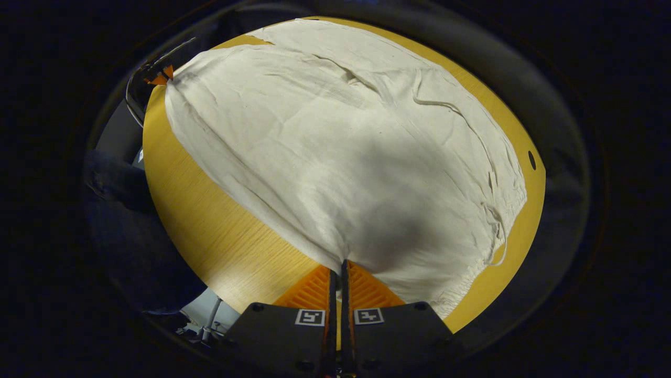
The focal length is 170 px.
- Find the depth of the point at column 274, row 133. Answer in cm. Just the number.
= 14.7
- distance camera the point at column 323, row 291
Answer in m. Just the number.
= 0.091
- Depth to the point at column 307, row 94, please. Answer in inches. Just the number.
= 6.0
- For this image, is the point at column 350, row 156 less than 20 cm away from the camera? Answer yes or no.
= yes
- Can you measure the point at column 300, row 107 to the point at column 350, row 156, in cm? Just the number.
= 8.1
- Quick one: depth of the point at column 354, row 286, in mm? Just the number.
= 98
